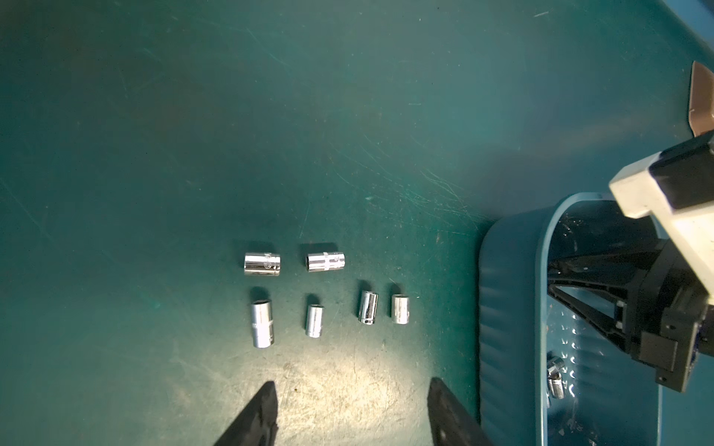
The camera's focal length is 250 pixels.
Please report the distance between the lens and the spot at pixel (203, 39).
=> Looking through the camera, the spot at pixel (203, 39) is about 5.8 in away.
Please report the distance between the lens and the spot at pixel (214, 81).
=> Looking through the camera, the spot at pixel (214, 81) is about 5.9 in away.
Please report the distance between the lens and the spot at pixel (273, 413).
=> Looking through the camera, the spot at pixel (273, 413) is about 3.4 in away.
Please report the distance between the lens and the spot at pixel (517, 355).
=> Looking through the camera, the spot at pixel (517, 355) is about 7.0 in away.
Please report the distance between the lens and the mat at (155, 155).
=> Looking through the camera, the mat at (155, 155) is about 5.5 in away.
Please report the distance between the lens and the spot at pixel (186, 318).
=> Looking through the camera, the spot at pixel (186, 318) is about 5.7 in away.
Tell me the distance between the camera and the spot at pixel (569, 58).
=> The distance between the lens and the spot at pixel (569, 58) is 10.7 in.
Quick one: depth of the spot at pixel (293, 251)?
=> Judging by eye, the spot at pixel (293, 251) is 6.6 in from the camera.
